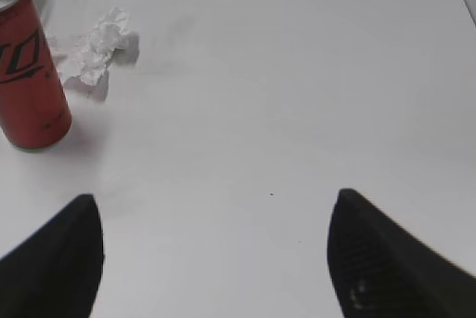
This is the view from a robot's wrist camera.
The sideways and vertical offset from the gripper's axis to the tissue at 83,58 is 12 cm to the left and 4 cm down.
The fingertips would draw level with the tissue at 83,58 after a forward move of 33 cm.
